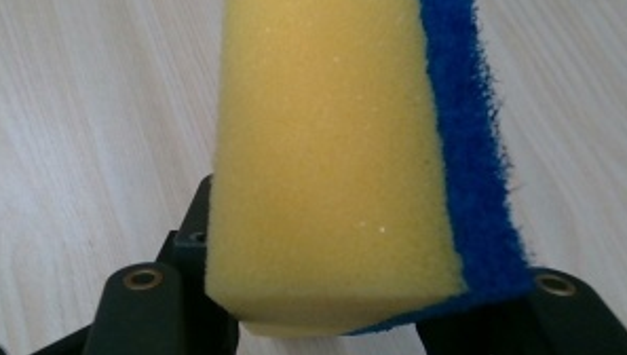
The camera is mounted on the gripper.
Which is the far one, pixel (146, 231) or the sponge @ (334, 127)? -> pixel (146, 231)
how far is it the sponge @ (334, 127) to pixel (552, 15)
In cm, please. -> about 19.5 centimeters
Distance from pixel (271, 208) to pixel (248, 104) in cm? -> about 1.5 centimeters
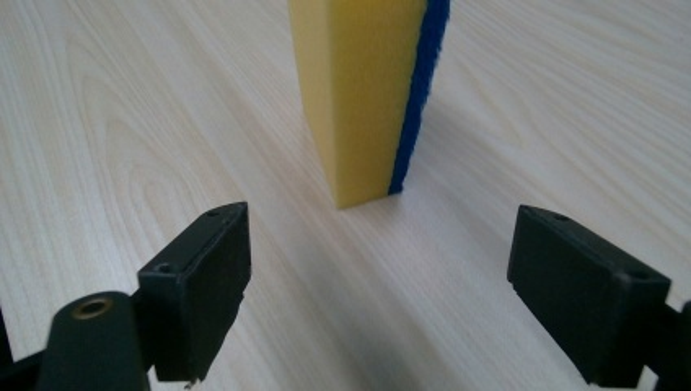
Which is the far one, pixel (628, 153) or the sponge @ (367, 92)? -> pixel (628, 153)
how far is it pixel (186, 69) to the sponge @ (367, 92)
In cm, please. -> about 15.3 centimeters
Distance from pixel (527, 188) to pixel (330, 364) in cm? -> about 12.3 centimeters
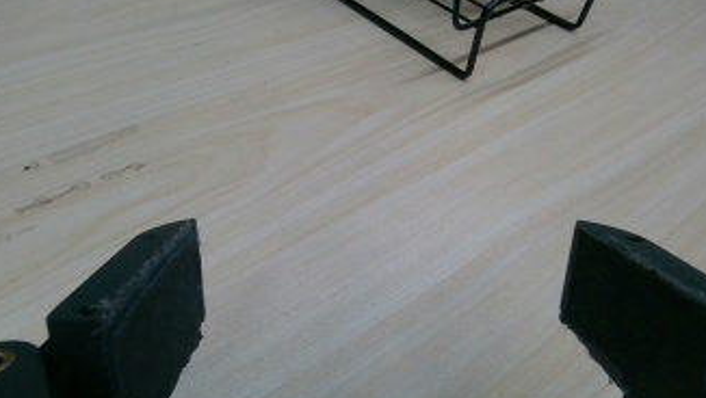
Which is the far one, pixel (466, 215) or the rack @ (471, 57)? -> the rack @ (471, 57)
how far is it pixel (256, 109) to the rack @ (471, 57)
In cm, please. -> about 12.1 centimeters
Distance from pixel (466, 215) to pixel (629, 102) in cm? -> about 13.8 centimeters
